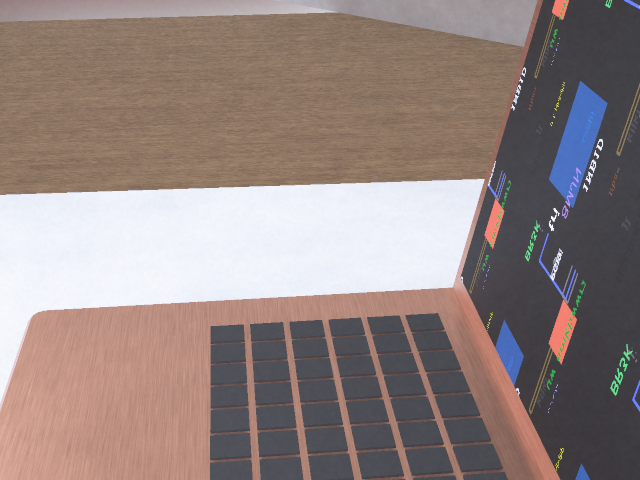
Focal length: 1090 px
The photo places the point at <577, 249> at a depth of 414 millimetres.
The distance of the point at <490, 97> from the point at <577, 249> is about 2909 millimetres.
Along the camera's viewing axis, the point at <69, 472> is 419 millimetres out.
Subtracting the depth of the point at <463, 385> from that of the point at <490, 97> gives 2791 millimetres.
Seen from the camera, the point at <288, 165> lies at a depth of 2727 millimetres.
Comparing the point at <362, 14> and the point at <523, 380>, the smaller distance from the camera belongs to the point at <523, 380>.
The straight-line distance between the point at <523, 380> and the point at <69, 472> is 184 millimetres.
